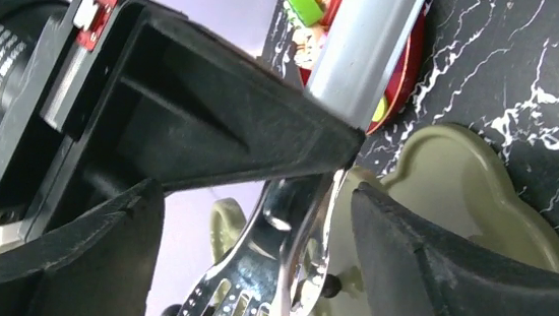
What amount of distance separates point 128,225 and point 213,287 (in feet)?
0.223

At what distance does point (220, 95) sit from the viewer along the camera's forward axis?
0.477ft

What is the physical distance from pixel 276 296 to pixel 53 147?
9.5 centimetres

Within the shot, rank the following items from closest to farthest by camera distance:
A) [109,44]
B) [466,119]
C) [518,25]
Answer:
[109,44] < [518,25] < [466,119]

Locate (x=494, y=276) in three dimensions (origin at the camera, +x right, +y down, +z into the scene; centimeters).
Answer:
(3.4, 1.9, 7.1)

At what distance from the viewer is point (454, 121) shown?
0.470 meters

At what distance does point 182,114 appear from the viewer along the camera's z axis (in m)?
0.144

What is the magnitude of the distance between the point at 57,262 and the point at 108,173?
0.265 ft

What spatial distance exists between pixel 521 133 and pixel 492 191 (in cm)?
6.0

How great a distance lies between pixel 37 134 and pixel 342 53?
10.5cm

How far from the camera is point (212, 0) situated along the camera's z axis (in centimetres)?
84.5

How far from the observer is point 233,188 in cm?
86.6

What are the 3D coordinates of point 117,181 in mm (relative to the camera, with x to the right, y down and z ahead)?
(-57, 8, 153)

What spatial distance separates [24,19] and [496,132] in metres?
0.403

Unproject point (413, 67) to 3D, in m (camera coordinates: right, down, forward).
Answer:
(0.151, -0.103, 0.497)

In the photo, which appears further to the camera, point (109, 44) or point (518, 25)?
point (518, 25)

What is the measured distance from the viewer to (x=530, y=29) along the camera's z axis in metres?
0.373

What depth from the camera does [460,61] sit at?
1.469 feet

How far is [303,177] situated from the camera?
0.489 ft

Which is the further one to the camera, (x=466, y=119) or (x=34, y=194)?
(x=466, y=119)

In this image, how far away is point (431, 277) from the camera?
8.1cm

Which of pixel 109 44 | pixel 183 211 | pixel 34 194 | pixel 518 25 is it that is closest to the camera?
pixel 109 44

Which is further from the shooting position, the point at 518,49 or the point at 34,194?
the point at 518,49
